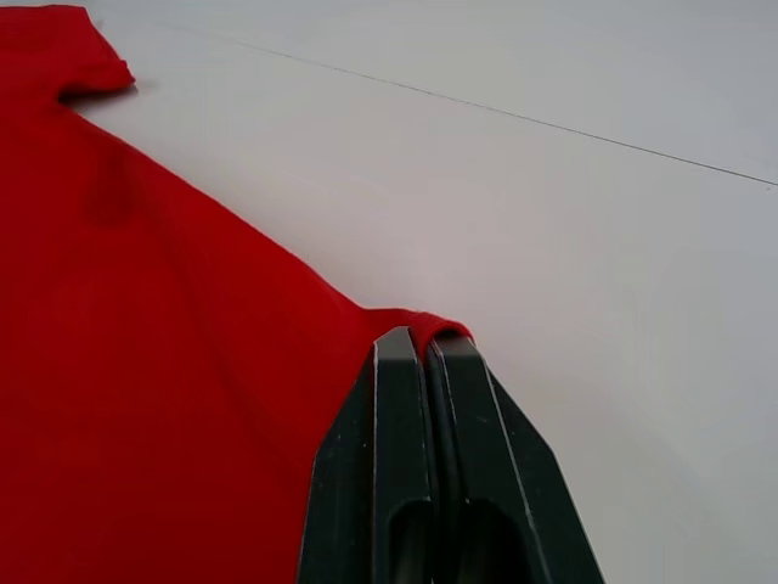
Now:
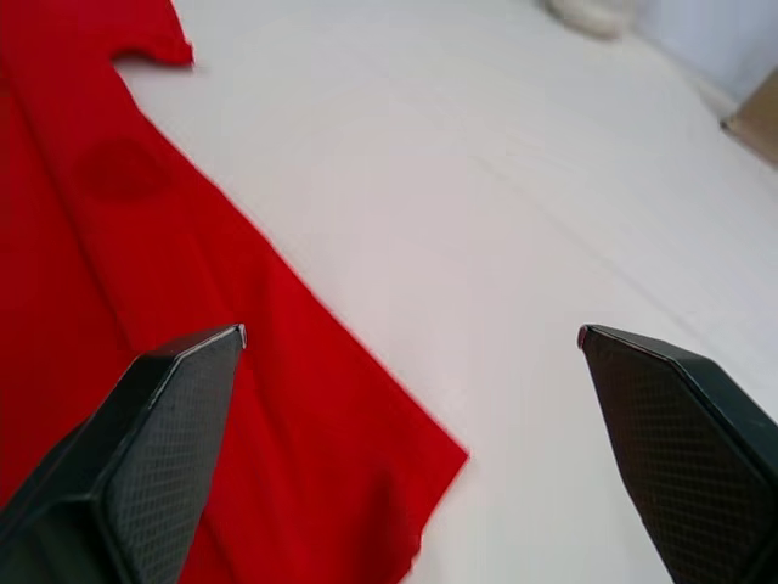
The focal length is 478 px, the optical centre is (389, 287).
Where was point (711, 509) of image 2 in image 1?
on the gripper
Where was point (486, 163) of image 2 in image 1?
[411, 102]
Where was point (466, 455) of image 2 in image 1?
hidden
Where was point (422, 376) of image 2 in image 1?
hidden
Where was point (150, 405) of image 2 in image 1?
on the gripper
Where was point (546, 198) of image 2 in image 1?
[496, 110]
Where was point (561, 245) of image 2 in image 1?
[529, 158]
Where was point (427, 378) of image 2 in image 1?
hidden
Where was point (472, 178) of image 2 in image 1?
[396, 127]
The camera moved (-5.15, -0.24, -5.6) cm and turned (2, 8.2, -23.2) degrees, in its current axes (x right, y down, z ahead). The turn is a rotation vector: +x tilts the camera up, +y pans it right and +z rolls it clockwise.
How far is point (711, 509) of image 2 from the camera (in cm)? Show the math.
Match in image 1: it moves with the camera, so can't triangulate
Depth by eye ≈ 6.2 cm
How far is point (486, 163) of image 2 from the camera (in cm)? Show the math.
Match in image 1: (411, 102)
Lens distortion: small
With the camera's turn undone = (411, 102) rotated by (-2, -8.2, 23.2) degrees = (411, 131)
Parallax in x = 411 − 486 = -75 px
Pixels from centre = 411 − 389 = 22 px
Depth = (focal length × move right − pixels from centre × move ahead) / parallax = (478 × (-5.15) − 22 × (-5.6)) / (-75) = (-2461.7 − (-123.2)) / (-75) = -2338.5 / (-75) = 31.2 cm
